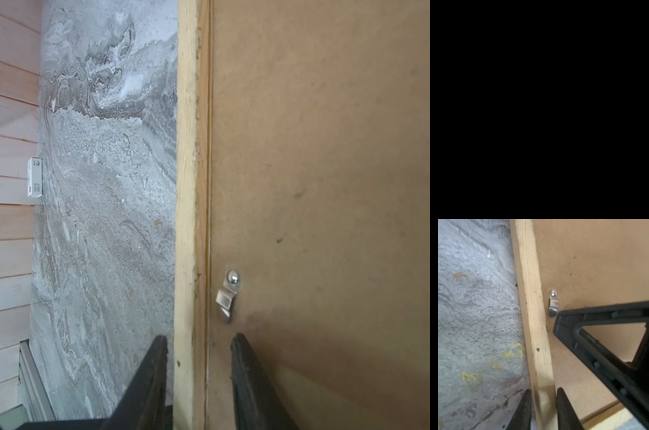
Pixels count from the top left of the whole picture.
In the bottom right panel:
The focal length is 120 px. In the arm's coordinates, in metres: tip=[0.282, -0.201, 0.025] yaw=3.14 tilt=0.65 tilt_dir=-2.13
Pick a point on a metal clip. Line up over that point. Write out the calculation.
Metal clip: pixel (553, 304)
Where the gripper would land: (543, 396)
Error right in the image: about 0.011 m
Error up in the image: about 0.070 m
Image right, in the arm's axes = (cos(yaw), sin(yaw)) = (cos(3.14), sin(3.14)) = (-1.000, 0.002)
Image up, in the arm's axes = (-sin(yaw), cos(yaw)) = (-0.002, -1.000)
Move = error right * image right + error up * image up = 0.011 * (-1.000, 0.002) + 0.070 * (-0.002, -1.000) = (-0.011, -0.070) m
Goal = tip + move = (0.282, -0.201) + (-0.011, -0.070) = (0.271, -0.271) m
Distance to move = sqrt((-0.011)^2 + (-0.070)^2) = 0.071 m
Lined up before the move (within 0.02 m)? 0.071 >= 0.02, so no
